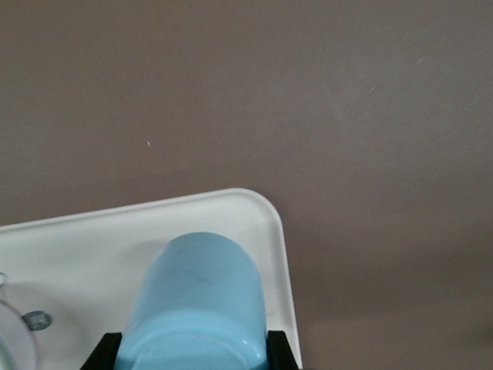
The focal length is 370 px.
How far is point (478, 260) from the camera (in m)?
0.288
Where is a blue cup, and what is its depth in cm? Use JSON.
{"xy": [193, 333], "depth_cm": 12.3}
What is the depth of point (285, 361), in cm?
13.0
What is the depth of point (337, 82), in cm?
27.2
